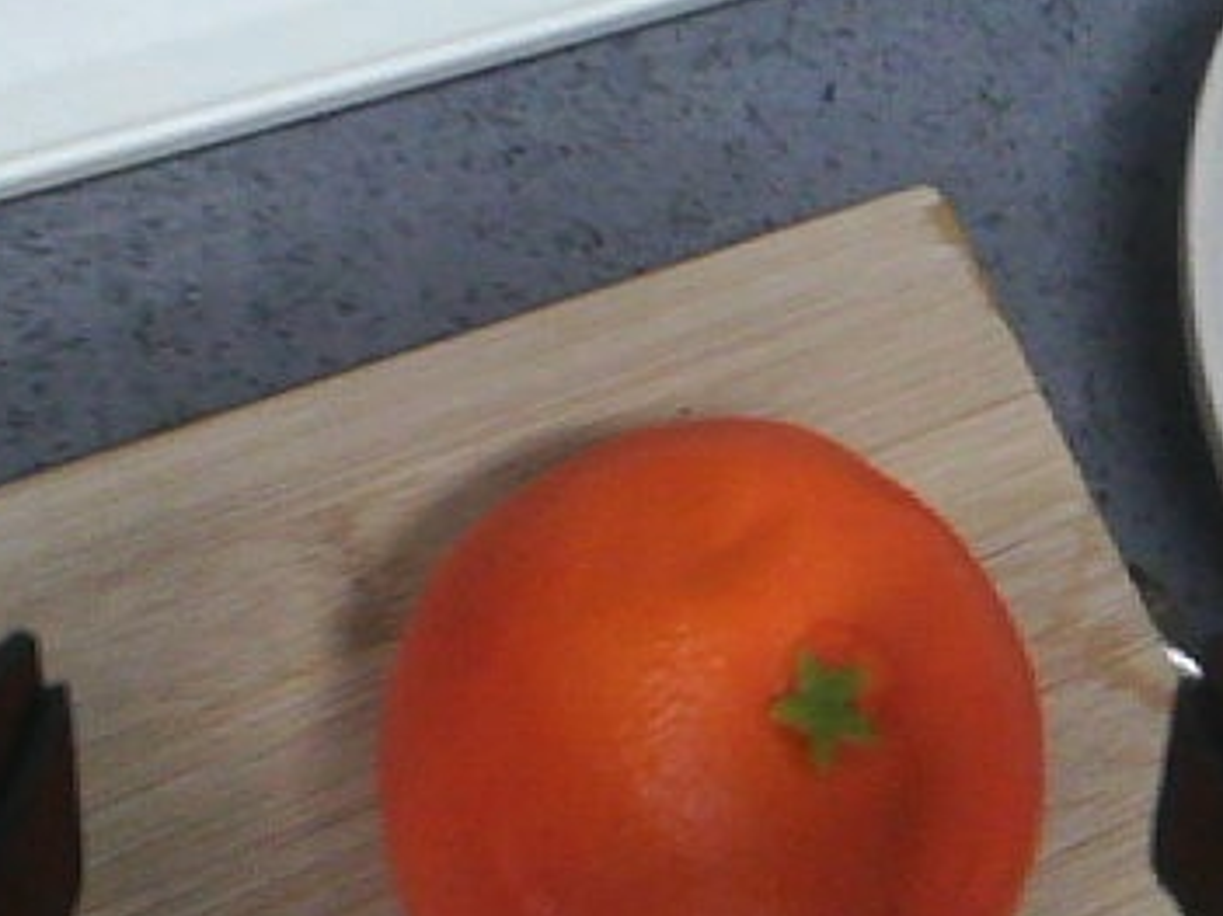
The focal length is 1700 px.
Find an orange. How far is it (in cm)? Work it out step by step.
Position in the image: (716, 750)
Edge pixels: (381, 762), (1040, 762)
Apparent size = 1040 - 381 = 659 px
Actual size: about 6.9 cm
Distance from the camera = focal length * actual size / apparent size = 1700 * 6.9 / 659 = 17.8 cm
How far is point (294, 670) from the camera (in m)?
0.209
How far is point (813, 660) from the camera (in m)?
0.169
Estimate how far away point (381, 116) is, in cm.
25.2
